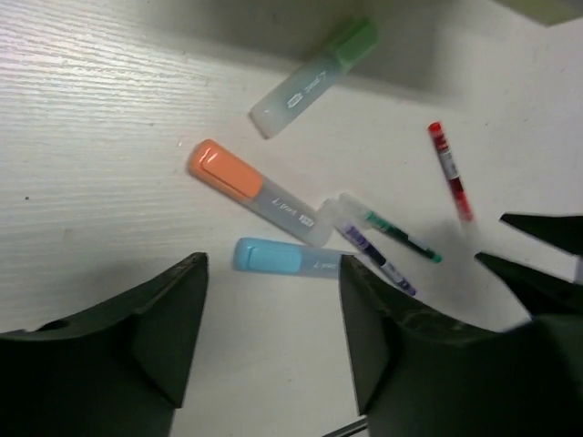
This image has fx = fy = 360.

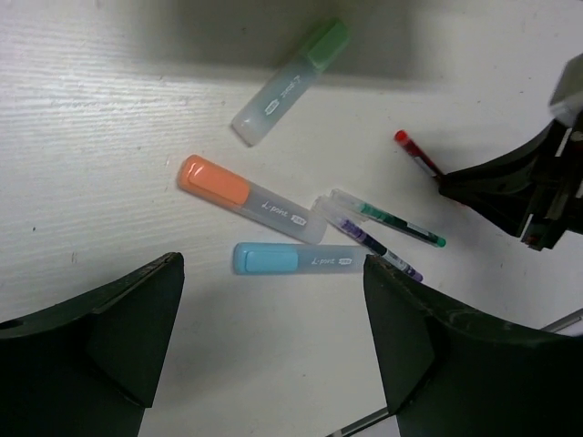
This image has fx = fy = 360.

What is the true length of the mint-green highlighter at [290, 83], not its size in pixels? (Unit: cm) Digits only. 11.7
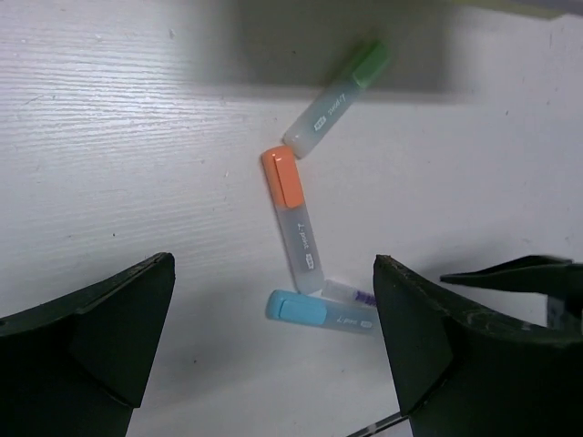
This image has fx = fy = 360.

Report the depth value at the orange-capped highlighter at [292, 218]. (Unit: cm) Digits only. 27.3
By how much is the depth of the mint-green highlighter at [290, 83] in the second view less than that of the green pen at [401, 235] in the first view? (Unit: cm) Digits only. 6.7
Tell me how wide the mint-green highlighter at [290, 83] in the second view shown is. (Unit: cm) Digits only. 2.5
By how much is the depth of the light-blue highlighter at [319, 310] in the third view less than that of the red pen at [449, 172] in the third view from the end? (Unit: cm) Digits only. 5.7
